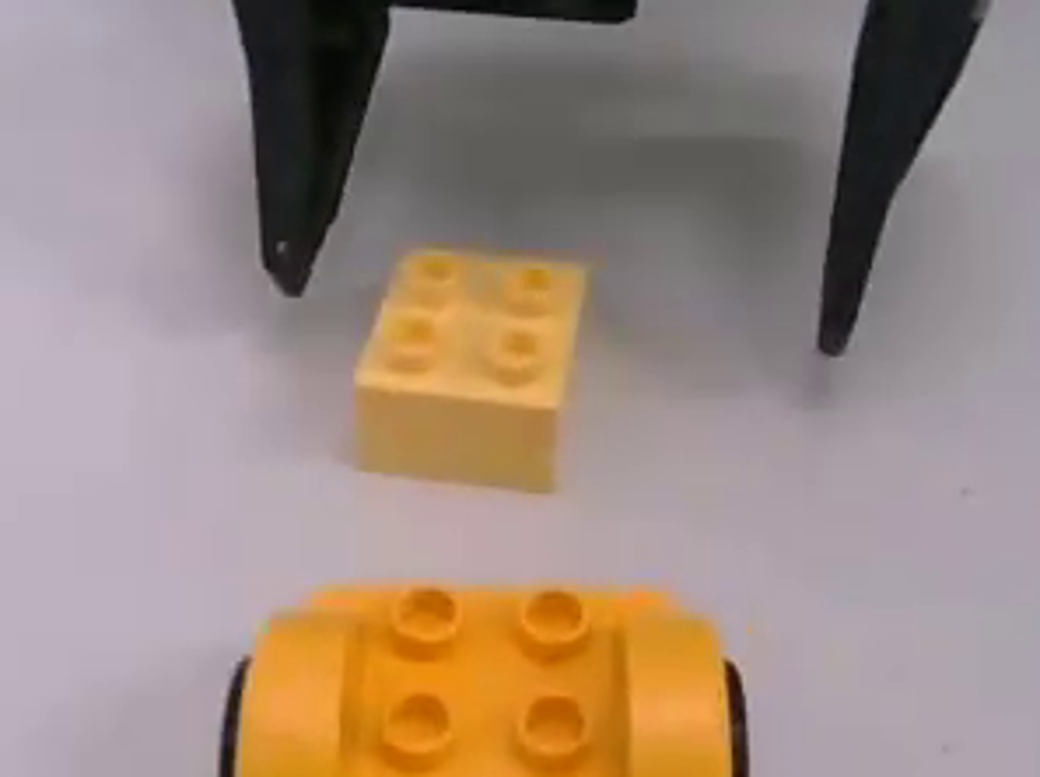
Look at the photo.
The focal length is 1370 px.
Question: I'm wondering whether the block @ (463, 369) is less wide than 3 inches.
Answer: Yes

Question: What's the depth to the block @ (463, 369)?
Answer: About 8.4 inches

